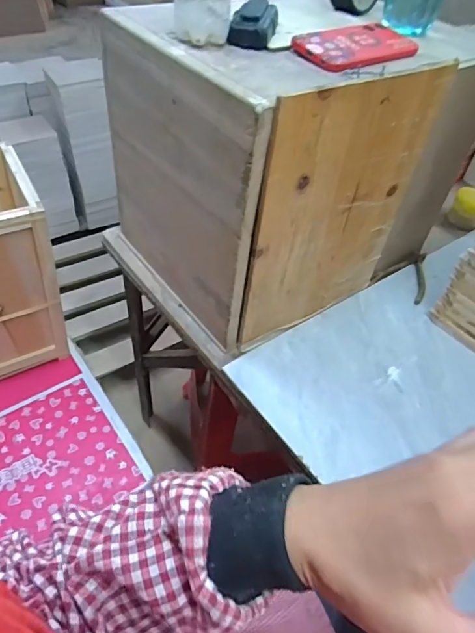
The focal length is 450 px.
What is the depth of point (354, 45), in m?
0.541
